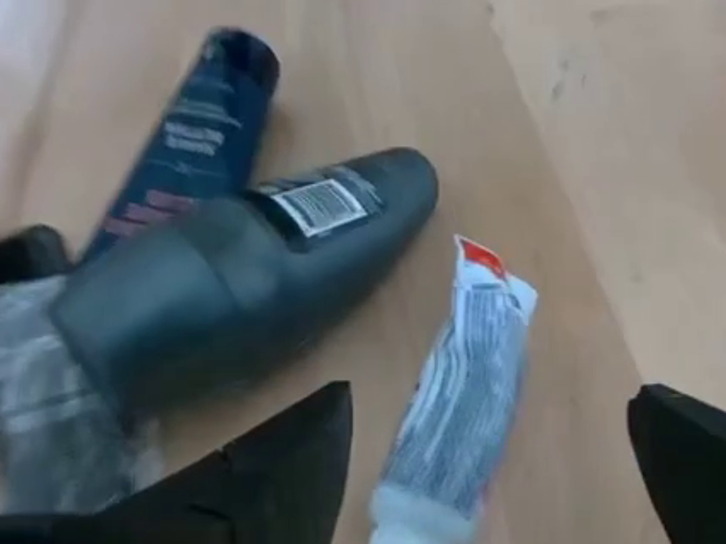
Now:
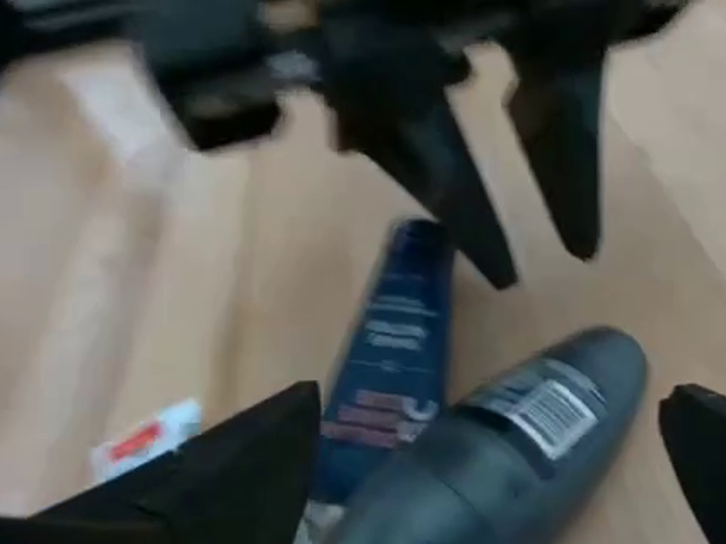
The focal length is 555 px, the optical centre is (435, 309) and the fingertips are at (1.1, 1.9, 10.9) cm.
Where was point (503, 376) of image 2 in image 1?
[290, 176]
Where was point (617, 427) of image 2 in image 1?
[399, 233]
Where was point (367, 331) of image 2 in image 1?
[165, 133]
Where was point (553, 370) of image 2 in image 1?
[335, 172]
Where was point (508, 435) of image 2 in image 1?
[265, 208]
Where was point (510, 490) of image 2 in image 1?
[256, 254]
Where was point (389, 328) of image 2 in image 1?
[188, 131]
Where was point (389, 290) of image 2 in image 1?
[193, 95]
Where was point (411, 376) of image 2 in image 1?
[204, 179]
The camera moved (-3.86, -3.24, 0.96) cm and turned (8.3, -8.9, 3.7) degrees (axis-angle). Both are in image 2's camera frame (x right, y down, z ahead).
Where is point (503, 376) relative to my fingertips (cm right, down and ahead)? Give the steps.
Same point in image 1: (290, 176)
Lens distortion: small
Without the rotation = (290, 176) rotated by (-8.3, 8.9, -3.7) degrees = (376, 268)
Parallax in x = 376 − 503 = -127 px
Pixels from centre = 376 − 435 = -59 px
Depth = (focal length × move right − pixels from centre × move ahead) / parallax = (555 × (-3.86) − (-59) × 0.96) / (-127) = (-2142.3 − (-56.64)) / (-127) = -2085.66 / (-127) = 16.4 cm
Right of the camera = (x − centre x) × depth / focal length = (503 − 435) × 16.4 / 555 = 2.0 cm
Down from the camera = (y − centre y) × depth / focal length = (376 − 309) × 16.4 / 555 = 2.0 cm
From the fingertips = (right, down, depth) − fingertips = (2.0, 2.0, 16.4) − (1.1, 1.9, 10.9) = (0.9, 0.1, 5.5) cm
Between the fingers? no
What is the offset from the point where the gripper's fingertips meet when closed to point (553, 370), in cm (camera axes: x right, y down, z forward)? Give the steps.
Same point in image 1: (335, 172)
Lens distortion: small
Without the rotation = (335, 172) rotated by (-8.3, 8.9, -3.7) degrees = (418, 260)
Parallax in x = 418 − 553 = -135 px
Pixels from centre = 418 − 435 = -17 px
Depth = (focal length × move right − pixels from centre × move ahead) / parallax = (555 × (-3.86) − (-17) × 0.96) / (-135) = (-2142.3 − (-16.32)) / (-135) = -2125.98 / (-135) = 15.7 cm
Right of the camera = (x − centre x) × depth / focal length = (553 − 435) × 15.7 / 555 = 3.3 cm
Down from the camera = (y − centre y) × depth / focal length = (370 − 309) × 15.7 / 555 = 1.7 cm
From the fingertips = (right, down, depth) − fingertips = (3.3, 1.7, 15.7) − (1.1, 1.9, 10.9) = (2.2, -0.2, 4.8) cm
Between the fingers? no
